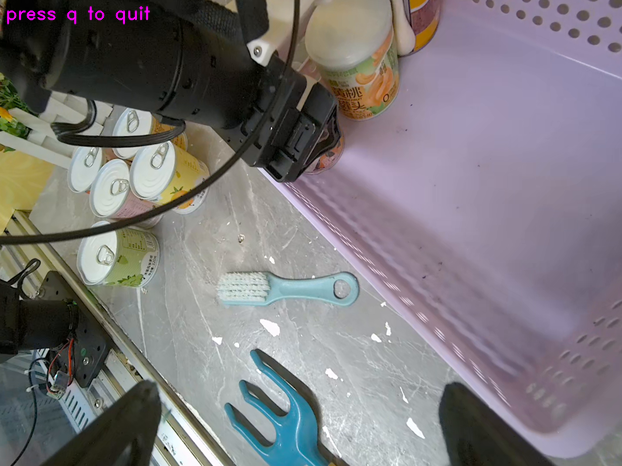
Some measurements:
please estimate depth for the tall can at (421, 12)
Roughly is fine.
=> 0.28 m
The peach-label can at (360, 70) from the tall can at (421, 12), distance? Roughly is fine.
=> 0.09 m
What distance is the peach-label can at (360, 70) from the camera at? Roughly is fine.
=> 0.26 m
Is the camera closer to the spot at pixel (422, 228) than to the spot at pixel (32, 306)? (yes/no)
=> yes
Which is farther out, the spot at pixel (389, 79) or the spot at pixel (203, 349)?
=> the spot at pixel (203, 349)
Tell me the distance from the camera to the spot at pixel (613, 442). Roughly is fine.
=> 0.21 m
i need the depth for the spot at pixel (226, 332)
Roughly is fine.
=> 0.33 m
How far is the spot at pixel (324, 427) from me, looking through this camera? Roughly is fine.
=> 0.28 m
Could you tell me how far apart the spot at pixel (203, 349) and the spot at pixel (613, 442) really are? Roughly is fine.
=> 0.35 m
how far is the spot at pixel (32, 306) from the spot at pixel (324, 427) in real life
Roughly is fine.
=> 0.40 m
